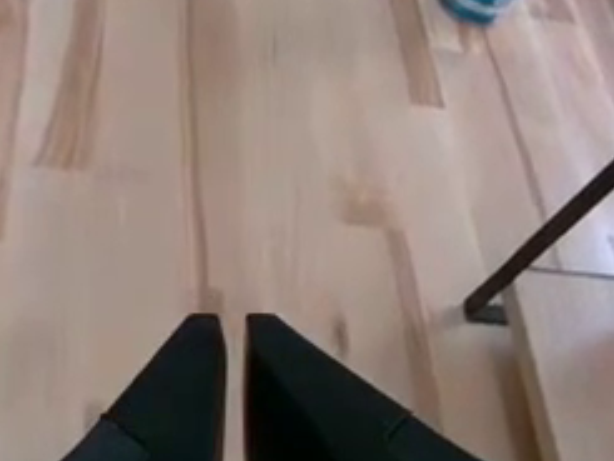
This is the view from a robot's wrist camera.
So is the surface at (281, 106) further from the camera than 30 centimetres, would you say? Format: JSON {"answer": true}
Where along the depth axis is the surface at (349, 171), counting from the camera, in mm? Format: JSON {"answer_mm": 485}
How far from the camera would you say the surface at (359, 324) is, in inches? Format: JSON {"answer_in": 17.0}
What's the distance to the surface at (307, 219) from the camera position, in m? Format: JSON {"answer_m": 0.457}
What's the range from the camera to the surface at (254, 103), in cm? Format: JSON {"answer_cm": 48.9}
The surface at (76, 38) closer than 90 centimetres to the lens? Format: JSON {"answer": true}
